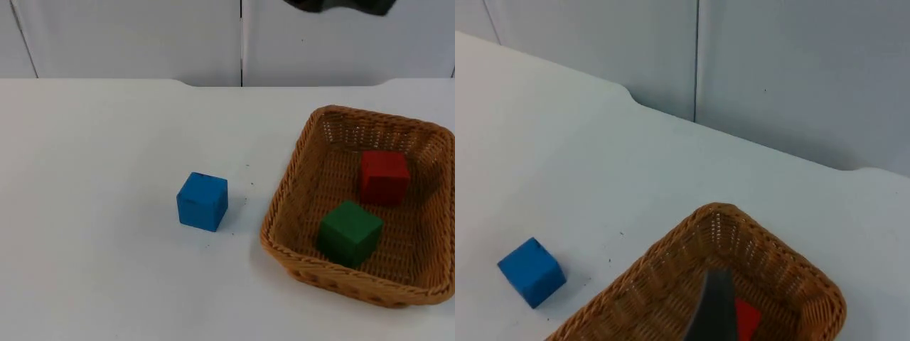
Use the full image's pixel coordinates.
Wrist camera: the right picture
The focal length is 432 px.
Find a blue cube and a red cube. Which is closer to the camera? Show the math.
Blue cube: pixel (531, 271), depth ≈ 48.3 cm
Red cube: pixel (746, 315), depth ≈ 43.8 cm
Comparison: 43.8 < 48.3
Closer to the camera: red cube
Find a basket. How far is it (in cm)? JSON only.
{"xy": [768, 245], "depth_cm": 48.6}
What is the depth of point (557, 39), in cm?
74.3
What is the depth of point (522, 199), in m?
0.606
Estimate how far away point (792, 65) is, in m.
0.574
